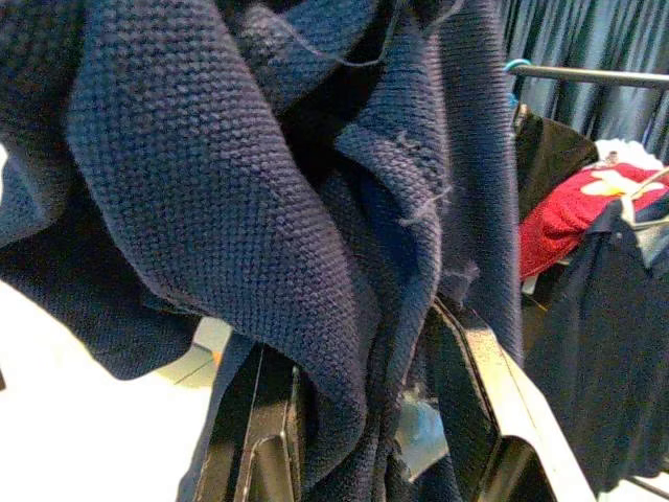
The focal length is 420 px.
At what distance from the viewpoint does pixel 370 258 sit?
3.36 inches

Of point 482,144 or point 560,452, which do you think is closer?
point 560,452

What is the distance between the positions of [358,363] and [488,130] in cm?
6.9

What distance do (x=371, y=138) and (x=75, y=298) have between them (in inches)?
3.22

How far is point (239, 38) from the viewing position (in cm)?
6.9

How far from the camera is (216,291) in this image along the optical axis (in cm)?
7.0

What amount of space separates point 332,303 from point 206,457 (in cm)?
3.1

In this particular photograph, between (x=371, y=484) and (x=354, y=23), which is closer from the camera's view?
(x=354, y=23)

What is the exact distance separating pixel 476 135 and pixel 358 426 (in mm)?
76

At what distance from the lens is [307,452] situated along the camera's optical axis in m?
0.082

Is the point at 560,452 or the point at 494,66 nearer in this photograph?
the point at 560,452

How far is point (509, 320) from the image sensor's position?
119mm

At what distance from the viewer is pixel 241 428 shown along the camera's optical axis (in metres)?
0.070

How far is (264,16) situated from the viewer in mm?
69

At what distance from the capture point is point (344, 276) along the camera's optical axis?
7.5 centimetres

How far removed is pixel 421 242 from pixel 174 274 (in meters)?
0.043

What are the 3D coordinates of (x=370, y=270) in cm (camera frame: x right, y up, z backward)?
(0.7, -0.5, -8.5)

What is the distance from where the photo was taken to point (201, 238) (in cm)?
6.5

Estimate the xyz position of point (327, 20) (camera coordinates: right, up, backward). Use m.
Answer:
(-0.001, 0.037, -0.071)

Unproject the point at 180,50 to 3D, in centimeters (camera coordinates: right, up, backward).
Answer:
(-2.2, 2.8, -6.1)

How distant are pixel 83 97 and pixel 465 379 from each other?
0.077m
